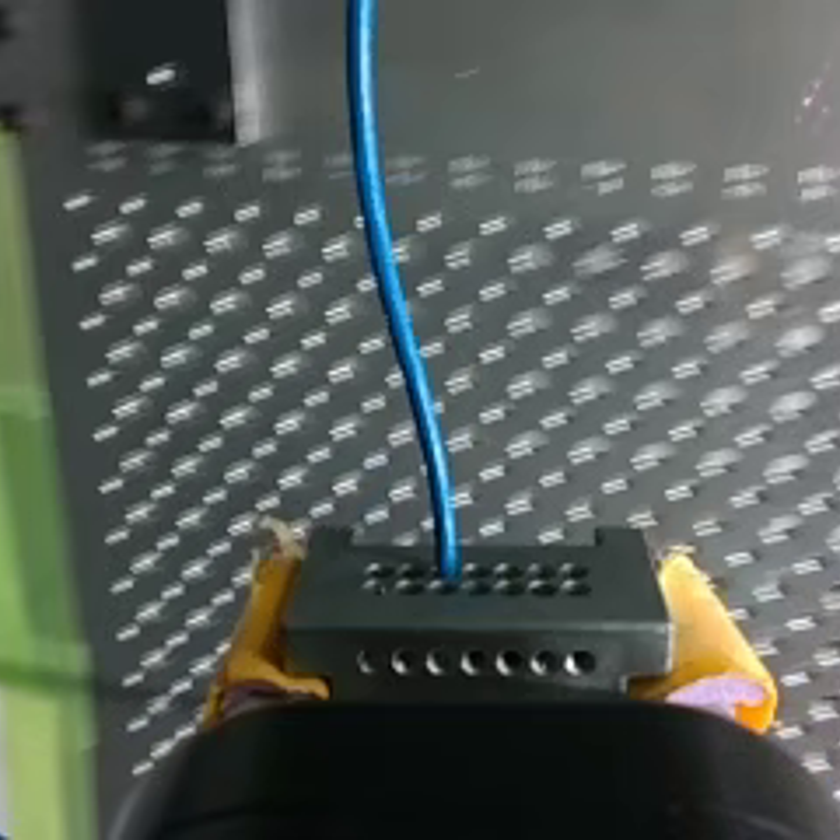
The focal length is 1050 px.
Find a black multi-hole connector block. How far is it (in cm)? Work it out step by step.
Location: (544, 628)
Edge pixels: (285, 614), (666, 614)
Apparent span = 666 − 285 = 381 px
Actual span ≈ 4.1 cm
Depth = focal length × actual span / apparent span = 1050 × 4.1 / 381 = 11.3 cm
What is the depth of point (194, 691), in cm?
40.0
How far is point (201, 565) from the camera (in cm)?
38.2
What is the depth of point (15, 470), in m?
0.39
